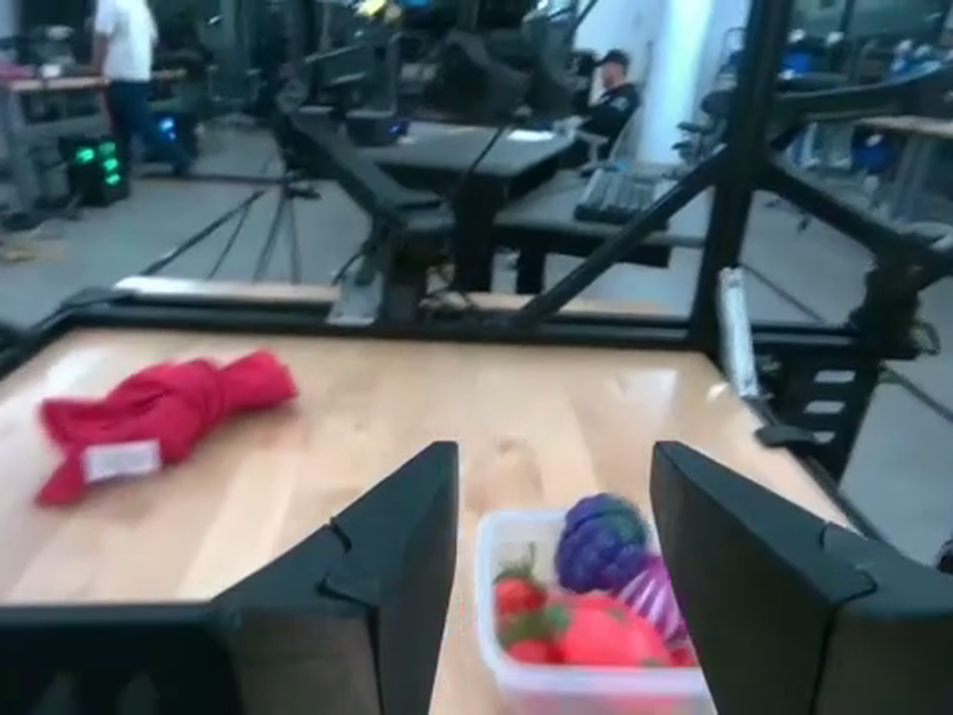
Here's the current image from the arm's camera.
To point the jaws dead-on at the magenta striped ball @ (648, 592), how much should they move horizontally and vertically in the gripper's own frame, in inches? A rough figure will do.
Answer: It's 3 in to the right and 7 in down in the gripper's frame.
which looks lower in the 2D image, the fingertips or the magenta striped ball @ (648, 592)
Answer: The magenta striped ball @ (648, 592) is lower in the 2D image.
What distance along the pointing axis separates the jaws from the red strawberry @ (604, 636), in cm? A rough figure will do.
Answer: Something like 15 cm.
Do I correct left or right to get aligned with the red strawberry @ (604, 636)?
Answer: Easy: right.
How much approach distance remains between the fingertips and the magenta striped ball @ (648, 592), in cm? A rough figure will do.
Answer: 19 cm ahead.
